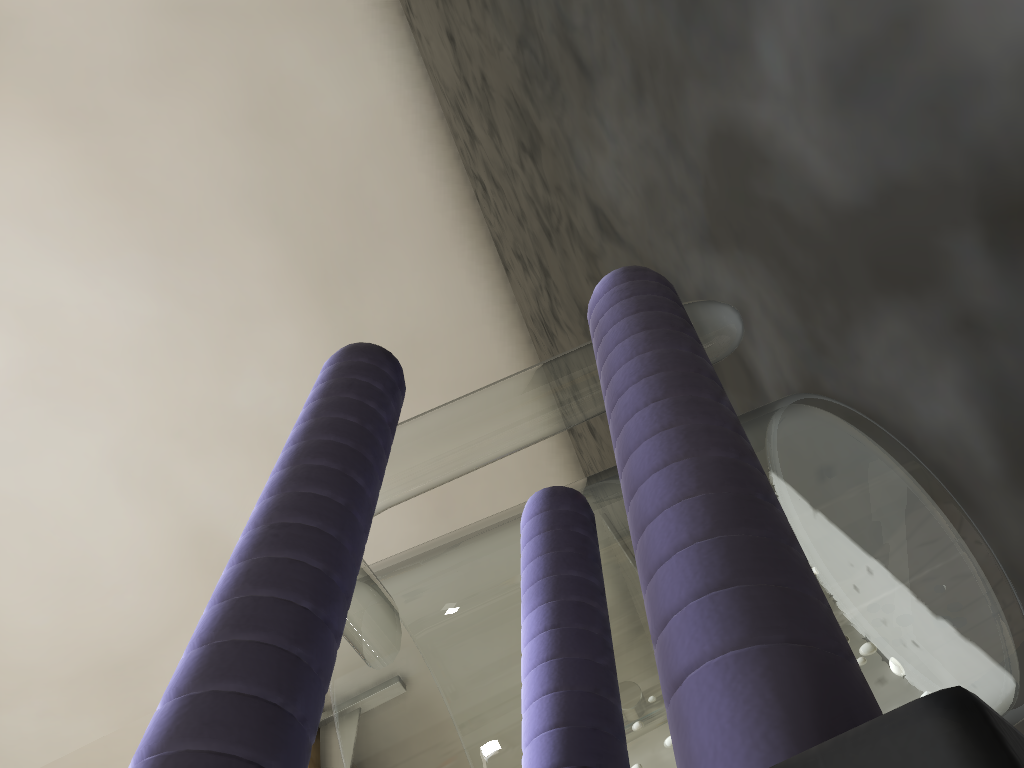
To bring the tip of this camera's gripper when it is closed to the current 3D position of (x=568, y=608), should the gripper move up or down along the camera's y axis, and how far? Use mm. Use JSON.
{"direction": "down", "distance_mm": 39}

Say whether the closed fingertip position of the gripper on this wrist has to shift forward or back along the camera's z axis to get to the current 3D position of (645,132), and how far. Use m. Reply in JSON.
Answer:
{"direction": "forward", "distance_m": 0.078}

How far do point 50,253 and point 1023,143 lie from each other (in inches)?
26.39

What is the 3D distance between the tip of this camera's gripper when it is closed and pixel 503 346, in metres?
0.580

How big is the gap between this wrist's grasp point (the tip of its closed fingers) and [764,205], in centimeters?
8.6

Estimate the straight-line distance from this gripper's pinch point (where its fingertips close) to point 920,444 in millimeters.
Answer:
96

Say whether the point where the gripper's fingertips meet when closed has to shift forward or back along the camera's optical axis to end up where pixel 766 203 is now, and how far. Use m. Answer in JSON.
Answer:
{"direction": "forward", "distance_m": 0.029}

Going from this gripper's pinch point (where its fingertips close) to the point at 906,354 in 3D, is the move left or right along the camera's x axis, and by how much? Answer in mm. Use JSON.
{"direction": "right", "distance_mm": 85}

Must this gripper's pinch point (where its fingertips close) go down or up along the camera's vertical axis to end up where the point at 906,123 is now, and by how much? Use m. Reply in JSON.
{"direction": "up", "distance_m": 0.048}

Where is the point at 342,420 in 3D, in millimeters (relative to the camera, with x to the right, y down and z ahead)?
(-27, 6, 106)

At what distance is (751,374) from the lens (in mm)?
225

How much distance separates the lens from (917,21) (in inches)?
4.17

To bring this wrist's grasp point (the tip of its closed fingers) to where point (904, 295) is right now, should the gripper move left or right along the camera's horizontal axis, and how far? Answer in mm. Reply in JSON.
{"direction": "right", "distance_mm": 80}

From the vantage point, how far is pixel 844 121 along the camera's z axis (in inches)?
5.16

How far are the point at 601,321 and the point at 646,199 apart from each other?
150 mm

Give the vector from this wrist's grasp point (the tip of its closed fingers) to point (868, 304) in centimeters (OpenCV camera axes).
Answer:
(7.9, -2.0, 0.8)

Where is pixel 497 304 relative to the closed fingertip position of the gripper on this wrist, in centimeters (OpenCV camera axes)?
(-1.6, -8.6, 55.6)

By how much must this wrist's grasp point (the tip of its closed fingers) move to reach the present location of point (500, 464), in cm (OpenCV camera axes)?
(-1.5, 9.4, 64.3)

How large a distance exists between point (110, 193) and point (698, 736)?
25.58 inches

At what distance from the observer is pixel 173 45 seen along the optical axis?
52.9 cm
